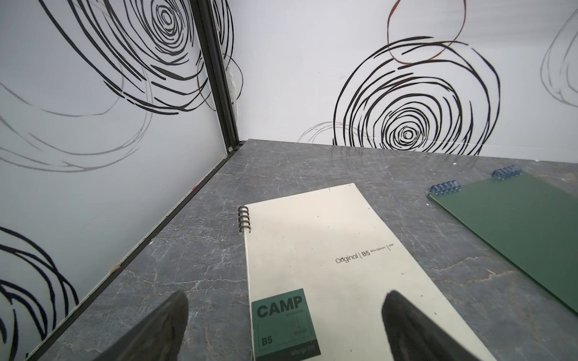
To bring the tool in line with the cream notebook at (x=328, y=260), nudge it right.
In the left-right direction, the dark green notebook at (x=518, y=212) is displaced from the claw by 32.0 cm right.
The along-axis distance from the fingertips to the cream notebook at (x=328, y=260) works out to 11.0 cm.
To be level with the dark green notebook at (x=518, y=212), the gripper must still advance 16.9 cm.
